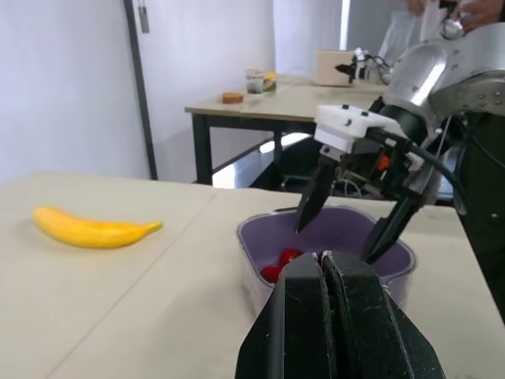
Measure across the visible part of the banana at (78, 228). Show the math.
Real span ~ 14.7 cm
Edge pixels: (36, 223), (142, 237)
Span in pixels = sqrt((142 - 36)**2 + (237 - 223)**2) = 107 px
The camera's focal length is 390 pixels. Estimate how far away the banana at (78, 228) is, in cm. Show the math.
Depth = focal length * real span / span in pixels = 390 * 14.7 / 107 = 53.6 cm
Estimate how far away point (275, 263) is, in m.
0.432
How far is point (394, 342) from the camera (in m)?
0.062
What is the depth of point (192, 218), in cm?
57.7
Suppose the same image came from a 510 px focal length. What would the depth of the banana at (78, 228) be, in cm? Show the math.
Depth = focal length * real span / span in pixels = 510 * 14.7 / 107 = 70.1 cm
